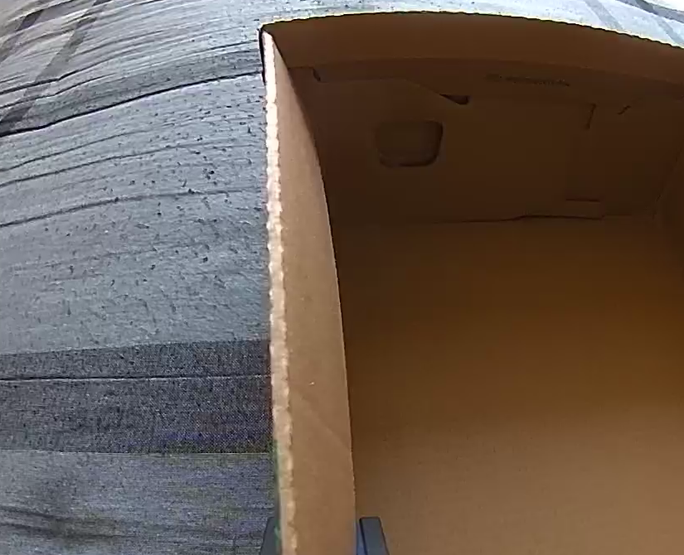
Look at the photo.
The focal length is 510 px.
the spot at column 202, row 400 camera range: 20.2 centimeters.
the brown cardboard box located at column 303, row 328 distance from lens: 10.3 centimeters.
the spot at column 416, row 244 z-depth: 25.2 centimeters.
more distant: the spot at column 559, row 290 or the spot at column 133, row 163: The spot at column 133, row 163.
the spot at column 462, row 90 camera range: 20.9 centimeters.
